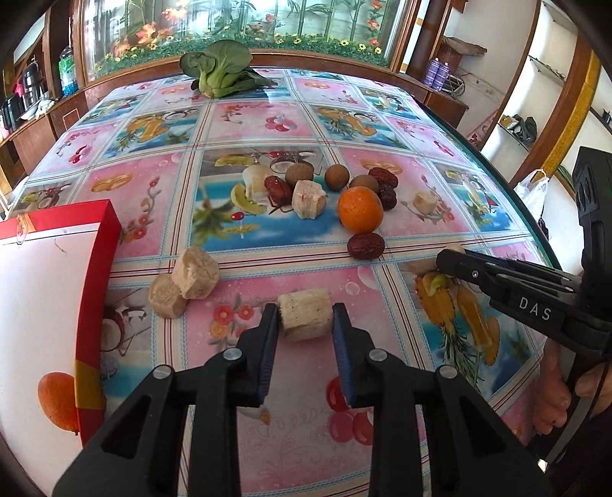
Along the viewing direction, how far away is the spot at (240, 150)? Use metres. Roughly is fine. 0.21
Along the viewing direction, how far away is the spot at (429, 259)? Use metres. Roughly is fine. 0.17
Along the viewing direction, how far away is the spot at (256, 363)? Use metres. Roughly is fine. 0.07
Along the viewing direction, how far away is the spot at (208, 189)? Use metres. Roughly is fine. 0.17
Along the viewing direction, how far away is the spot at (250, 159)? Use metres. Roughly is fine. 0.20
Along the viewing direction, how far away is the spot at (389, 270)? Use metres. Roughly is fine. 0.15
how far away is the spot at (261, 347) from the camera in this shot
Use metres. Roughly is fine. 0.08
